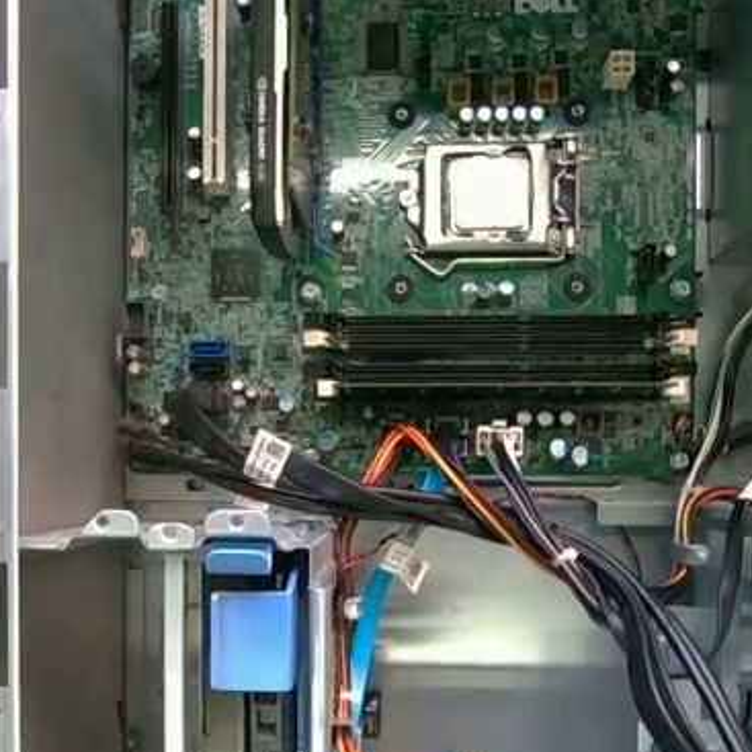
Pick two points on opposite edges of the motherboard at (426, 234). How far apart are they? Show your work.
Physical span ≈ 24.1 cm
Endpoints: (129, 232), (694, 237)
Span in the image = √((694 − 129)² + (237 − 232)²) = 565 px
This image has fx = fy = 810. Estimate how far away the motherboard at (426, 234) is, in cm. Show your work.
Depth = focal length × physical span / span in the image = 810 × 24.1 / 565 = 34.6 cm
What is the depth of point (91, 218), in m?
0.319
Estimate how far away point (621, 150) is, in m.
0.342
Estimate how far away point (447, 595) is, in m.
0.366
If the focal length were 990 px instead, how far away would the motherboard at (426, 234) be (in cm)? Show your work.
Depth = focal length × physical span / span in the image = 990 × 24.1 / 565 = 42.2 cm
